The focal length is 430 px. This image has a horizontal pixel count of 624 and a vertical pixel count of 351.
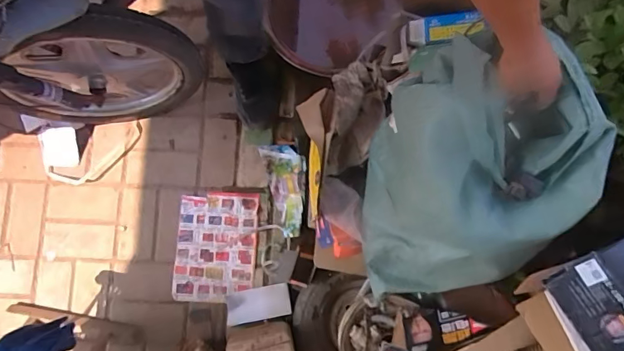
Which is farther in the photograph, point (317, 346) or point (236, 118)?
point (236, 118)

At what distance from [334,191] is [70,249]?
28.27 inches

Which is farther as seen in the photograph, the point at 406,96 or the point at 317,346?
the point at 317,346

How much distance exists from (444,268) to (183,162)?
28.16 inches

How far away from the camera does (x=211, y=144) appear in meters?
1.153

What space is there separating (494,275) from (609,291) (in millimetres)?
179

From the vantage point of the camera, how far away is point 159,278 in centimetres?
109.3

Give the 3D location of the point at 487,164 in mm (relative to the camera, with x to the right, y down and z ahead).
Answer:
(259, -17, 641)

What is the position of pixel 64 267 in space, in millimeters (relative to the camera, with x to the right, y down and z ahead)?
(-629, 234, 1101)

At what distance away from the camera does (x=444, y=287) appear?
2.662 feet

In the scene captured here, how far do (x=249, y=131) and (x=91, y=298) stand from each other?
0.576 m

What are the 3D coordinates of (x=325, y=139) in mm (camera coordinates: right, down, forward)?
(27, -75, 901)

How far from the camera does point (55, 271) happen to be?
3.598 feet

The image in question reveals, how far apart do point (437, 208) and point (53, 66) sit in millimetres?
799

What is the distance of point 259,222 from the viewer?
44.17 inches

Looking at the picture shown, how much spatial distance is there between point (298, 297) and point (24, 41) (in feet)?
2.464

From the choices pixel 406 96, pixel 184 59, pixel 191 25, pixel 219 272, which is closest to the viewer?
pixel 406 96

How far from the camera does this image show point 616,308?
1.887 ft

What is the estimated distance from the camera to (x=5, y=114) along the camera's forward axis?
1.140 meters

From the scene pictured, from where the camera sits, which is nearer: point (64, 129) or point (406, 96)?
point (406, 96)

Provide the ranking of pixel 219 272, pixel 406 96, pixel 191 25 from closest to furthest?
pixel 406 96, pixel 219 272, pixel 191 25

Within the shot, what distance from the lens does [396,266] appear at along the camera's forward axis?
840 mm

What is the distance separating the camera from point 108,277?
3.578 feet
